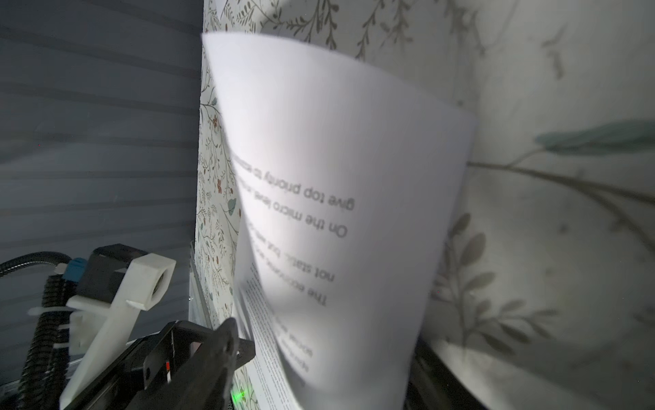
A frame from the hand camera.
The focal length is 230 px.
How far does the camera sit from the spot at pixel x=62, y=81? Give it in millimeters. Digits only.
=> 298
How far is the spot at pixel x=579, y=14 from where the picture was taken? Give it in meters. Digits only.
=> 0.051
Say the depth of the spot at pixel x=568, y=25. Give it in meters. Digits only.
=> 0.052
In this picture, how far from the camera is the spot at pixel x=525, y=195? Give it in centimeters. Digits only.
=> 6.1
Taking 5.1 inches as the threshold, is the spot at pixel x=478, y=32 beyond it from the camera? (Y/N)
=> N.
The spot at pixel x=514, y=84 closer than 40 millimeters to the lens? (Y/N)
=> N.
